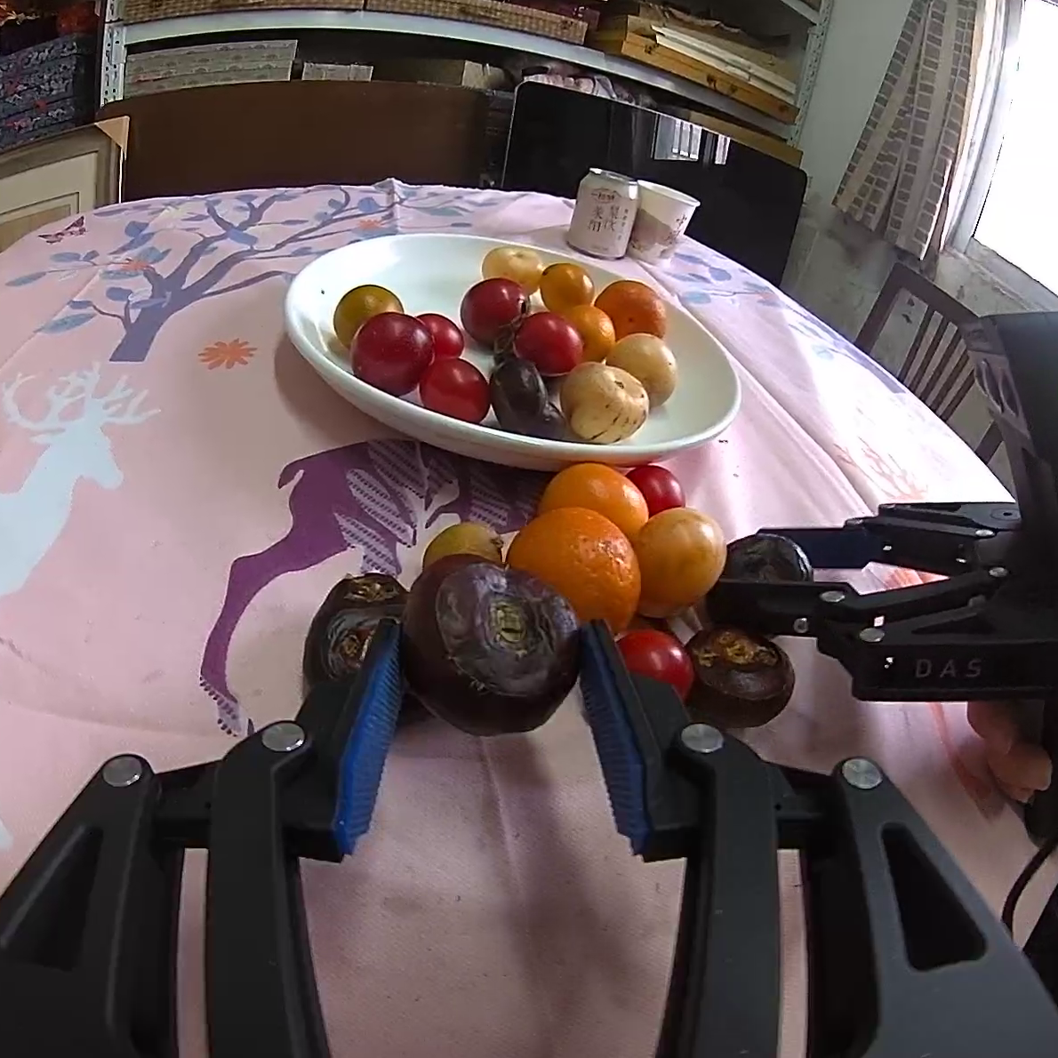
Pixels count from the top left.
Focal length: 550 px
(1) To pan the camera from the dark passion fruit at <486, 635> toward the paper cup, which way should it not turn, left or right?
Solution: Left
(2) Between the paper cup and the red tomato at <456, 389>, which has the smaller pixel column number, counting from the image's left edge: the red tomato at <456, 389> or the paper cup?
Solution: The red tomato
